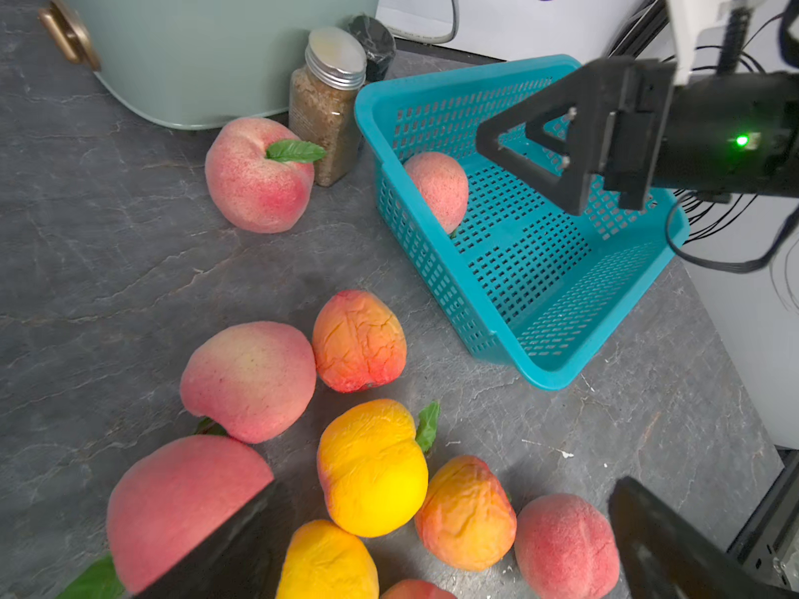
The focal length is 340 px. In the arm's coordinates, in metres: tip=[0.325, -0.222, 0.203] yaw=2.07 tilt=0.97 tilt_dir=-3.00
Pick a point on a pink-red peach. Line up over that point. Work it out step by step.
Pink-red peach: at (248, 379)
Spot straight below the gripper: (352, 475)
Gap right in the image ≈ -0.065 m
Gap up in the image ≈ 0.048 m
Image right, in the arm's axes = (cos(yaw), sin(yaw)) = (cos(2.07), sin(2.07)) = (-0.479, 0.878)
Image up, in the arm's axes = (-sin(yaw), cos(yaw)) = (-0.878, -0.479)
Move = gap right × image right + gap up × image up = -0.065 × (-0.479, 0.878) + 0.048 × (-0.878, -0.479) = (-0.011, -0.080) m
Goal = tip + move = (0.325, -0.222) + (-0.011, -0.080) = (0.314, -0.302) m
Distance to move = √((-0.011)² + (-0.080)²) = 0.081 m
Lined up before the move (within 0.02 m)? 0.081 ≥ 0.02, so no
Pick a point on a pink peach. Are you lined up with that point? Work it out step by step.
Pink peach: at (179, 493)
Spot straight below the gripper: (352, 475)
Gap right in the image ≈ -0.084 m
Gap up in the image ≈ -0.006 m
Image right, in the arm's axes = (cos(yaw), sin(yaw)) = (cos(2.07), sin(2.07)) = (-0.479, 0.878)
Image up, in the arm's axes = (-sin(yaw), cos(yaw)) = (-0.878, -0.479)
Move = gap right × image right + gap up × image up = -0.084 × (-0.479, 0.878) + (-0.006) × (-0.878, -0.479) = (0.046, -0.071) m
Goal = tip + move = (0.325, -0.222) + (0.046, -0.071) = (0.371, -0.293) m
Distance to move = √(0.046² + (-0.071)²) = 0.085 m
Lined up (within 0.02 m)? 0.085 ≥ 0.02, so no
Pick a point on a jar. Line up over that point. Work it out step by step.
Jar: at (328, 80)
Spot straight below the gripper: (352, 475)
Gap right in the image ≈ -0.054 m
Gap up in the image ≈ 0.245 m
Image right, in the arm's axes = (cos(yaw), sin(yaw)) = (cos(2.07), sin(2.07)) = (-0.479, 0.878)
Image up, in the arm's axes = (-sin(yaw), cos(yaw)) = (-0.878, -0.479)
Move = gap right × image right + gap up × image up = -0.054 × (-0.479, 0.878) + 0.245 × (-0.878, -0.479) = (-0.189, -0.165) m
Goal = tip + move = (0.325, -0.222) + (-0.189, -0.165) = (0.136, -0.387) m
Distance to move = √((-0.189)² + (-0.165)²) = 0.251 m
Lined up before the move (within 0.02 m)? 0.251 ≥ 0.02, so no
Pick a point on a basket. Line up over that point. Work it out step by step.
Basket: at (538, 277)
Spot straight below the gripper: (352, 475)
Gap right in the image ≈ 0.218 m
Gap up in the image ≈ 0.203 m
Image right, in the arm's axes = (cos(yaw), sin(yaw)) = (cos(2.07), sin(2.07)) = (-0.479, 0.878)
Image up, in the arm's axes = (-sin(yaw), cos(yaw)) = (-0.878, -0.479)
Move = gap right × image right + gap up × image up = 0.218 × (-0.479, 0.878) + 0.203 × (-0.878, -0.479) = (-0.283, 0.094) m
Goal = tip + move = (0.325, -0.222) + (-0.283, 0.094) = (0.042, -0.128) m
Distance to move = √((-0.283)² + 0.094²) = 0.298 m
Lined up before the move (within 0.02 m)? 0.298 ≥ 0.02, so no
